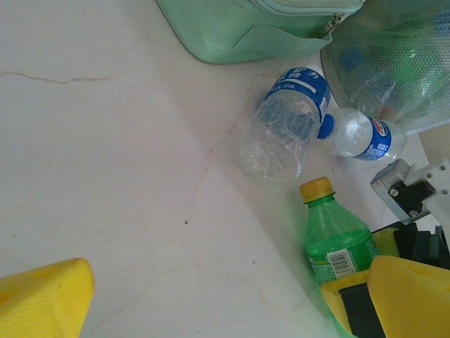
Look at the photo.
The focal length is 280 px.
From the wrist camera's view, which side of the blue-capped bottle at pixel [278, 135] faces away from the gripper: left or right?
Answer:
Right.
Taking min over x of the image's centre point and the green bottle at pixel [339, 246], which would be picked, the object or the centre?
Answer:
The centre.
If a horizontal line swept down the image from its top edge, which would it touch first, the green bottle at pixel [339, 246] or the blue-capped bottle at pixel [278, 135]?
Answer:
The blue-capped bottle.
Suppose you stand behind the camera facing the same way. Which shoulder, left or right, is the green bottle at pixel [339, 246] closer to?
Answer:
Right.
